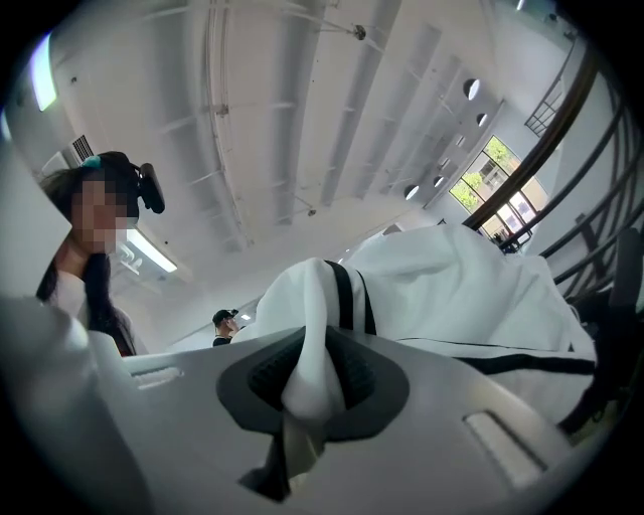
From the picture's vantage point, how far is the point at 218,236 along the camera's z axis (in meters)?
3.01

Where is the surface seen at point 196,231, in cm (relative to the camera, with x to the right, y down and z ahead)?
(-242.1, -43.4, 253.4)

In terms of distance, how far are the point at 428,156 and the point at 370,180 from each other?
8.863ft

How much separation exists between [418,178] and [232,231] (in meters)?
6.88

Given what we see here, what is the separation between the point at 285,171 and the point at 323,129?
1.16 m

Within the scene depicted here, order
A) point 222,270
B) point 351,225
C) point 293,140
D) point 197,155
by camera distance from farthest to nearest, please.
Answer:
1. point 351,225
2. point 222,270
3. point 293,140
4. point 197,155

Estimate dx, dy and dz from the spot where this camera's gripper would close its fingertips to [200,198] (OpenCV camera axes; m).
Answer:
(-2.009, -0.993, 2.029)

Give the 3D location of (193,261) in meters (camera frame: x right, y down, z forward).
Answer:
(-2.905, 0.169, 2.955)

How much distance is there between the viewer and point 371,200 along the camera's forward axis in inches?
211.08

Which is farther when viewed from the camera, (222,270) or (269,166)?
(222,270)

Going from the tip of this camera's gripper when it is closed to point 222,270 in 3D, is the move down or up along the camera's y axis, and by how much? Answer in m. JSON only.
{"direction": "down", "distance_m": 0.379}

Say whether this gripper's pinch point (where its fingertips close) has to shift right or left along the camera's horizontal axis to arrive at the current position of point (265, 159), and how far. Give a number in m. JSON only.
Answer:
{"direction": "left", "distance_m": 0.963}

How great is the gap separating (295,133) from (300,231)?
8.904 feet

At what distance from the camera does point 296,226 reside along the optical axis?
450.7 centimetres

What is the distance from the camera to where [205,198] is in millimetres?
2202

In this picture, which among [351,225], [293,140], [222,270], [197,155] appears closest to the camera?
[197,155]

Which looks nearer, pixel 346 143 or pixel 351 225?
pixel 346 143

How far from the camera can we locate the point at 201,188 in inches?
79.71

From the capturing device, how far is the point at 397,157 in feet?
13.27

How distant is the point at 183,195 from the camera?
187.3 centimetres

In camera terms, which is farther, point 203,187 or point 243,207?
point 243,207

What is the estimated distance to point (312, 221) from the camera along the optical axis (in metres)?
4.67

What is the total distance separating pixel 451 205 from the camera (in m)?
5.31

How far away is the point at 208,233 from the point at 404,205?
683.8cm

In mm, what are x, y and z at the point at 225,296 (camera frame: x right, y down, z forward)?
(-2481, 1132, 3622)

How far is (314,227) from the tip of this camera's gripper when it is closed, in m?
4.65

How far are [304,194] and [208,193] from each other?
7.572 ft
